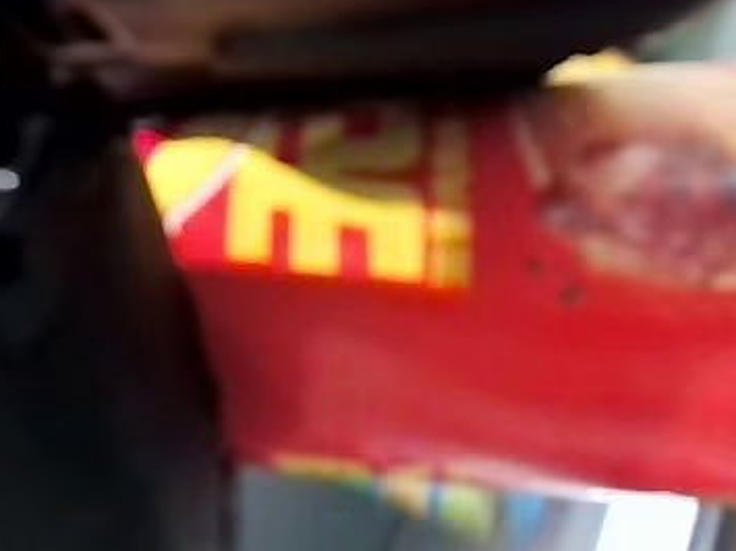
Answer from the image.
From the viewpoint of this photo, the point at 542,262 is 7.5 cm away.
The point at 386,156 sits 7.7 cm from the camera.
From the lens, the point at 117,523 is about 6.6 cm away.
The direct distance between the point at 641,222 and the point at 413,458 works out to 4.0 cm.
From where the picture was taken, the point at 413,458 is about 8.1 cm away.
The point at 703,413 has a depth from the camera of 7.9 cm.
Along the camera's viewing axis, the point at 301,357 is 7.6 cm out.
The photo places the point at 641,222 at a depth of 7.6 cm.
